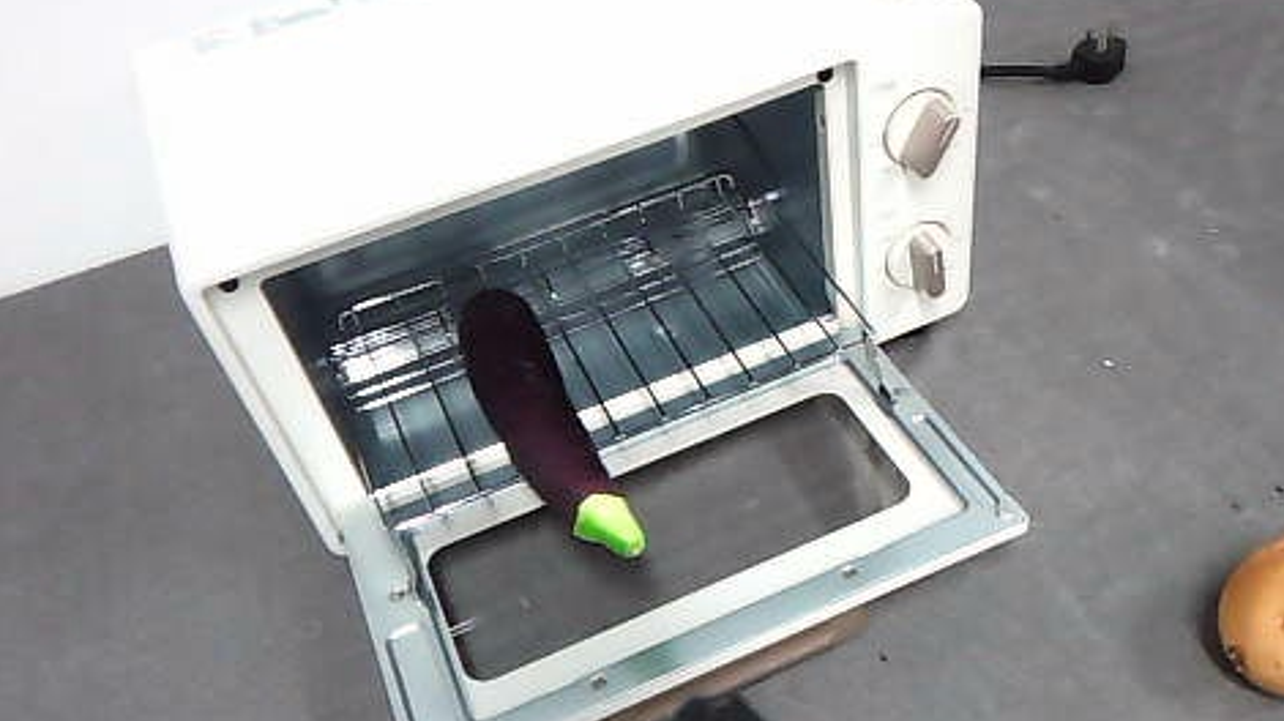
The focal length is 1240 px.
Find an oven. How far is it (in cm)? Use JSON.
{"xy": [555, 50], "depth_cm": 56.6}
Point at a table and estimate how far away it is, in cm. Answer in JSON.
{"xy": [66, 648], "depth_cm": 63.6}
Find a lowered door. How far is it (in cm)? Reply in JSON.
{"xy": [698, 550], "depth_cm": 62.7}
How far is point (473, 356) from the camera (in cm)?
58.2
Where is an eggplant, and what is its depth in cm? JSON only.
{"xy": [534, 416], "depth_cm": 54.6}
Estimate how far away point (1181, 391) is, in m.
0.654
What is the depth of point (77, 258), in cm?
85.1
